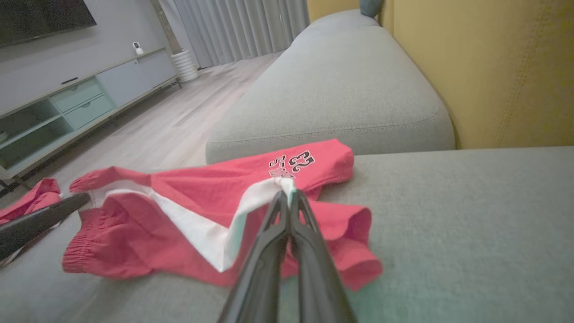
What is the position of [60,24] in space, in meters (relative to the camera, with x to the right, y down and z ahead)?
(-2.043, -1.397, 1.840)

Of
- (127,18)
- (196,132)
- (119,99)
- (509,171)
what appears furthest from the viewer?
(127,18)

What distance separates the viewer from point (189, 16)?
3316 millimetres

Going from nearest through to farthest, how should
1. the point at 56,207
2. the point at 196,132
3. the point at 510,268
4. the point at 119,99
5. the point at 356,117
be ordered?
the point at 510,268, the point at 56,207, the point at 356,117, the point at 196,132, the point at 119,99

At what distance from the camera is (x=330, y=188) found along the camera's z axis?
246mm

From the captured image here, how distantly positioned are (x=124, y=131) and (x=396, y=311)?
8.230ft

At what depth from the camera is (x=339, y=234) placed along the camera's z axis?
15.6 cm

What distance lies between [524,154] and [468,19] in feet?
0.931

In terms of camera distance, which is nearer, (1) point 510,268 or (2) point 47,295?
(1) point 510,268

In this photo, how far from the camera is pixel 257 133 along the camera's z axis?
0.498 meters

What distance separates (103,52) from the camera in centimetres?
229.8

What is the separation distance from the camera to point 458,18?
40.1 cm

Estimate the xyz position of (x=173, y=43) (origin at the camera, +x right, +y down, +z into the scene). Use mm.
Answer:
(-1552, -1859, 2958)

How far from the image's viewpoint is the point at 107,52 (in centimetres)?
234.0

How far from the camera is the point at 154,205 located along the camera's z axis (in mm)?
206

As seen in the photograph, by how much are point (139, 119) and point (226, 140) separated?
7.306 feet

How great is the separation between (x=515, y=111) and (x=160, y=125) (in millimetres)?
2141

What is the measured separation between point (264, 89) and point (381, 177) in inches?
20.61

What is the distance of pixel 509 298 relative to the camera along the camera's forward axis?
0.128 meters

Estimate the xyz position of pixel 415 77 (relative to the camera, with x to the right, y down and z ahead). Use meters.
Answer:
(0.305, -0.243, 0.518)

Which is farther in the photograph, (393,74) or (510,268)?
(393,74)

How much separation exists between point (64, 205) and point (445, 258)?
32.2cm
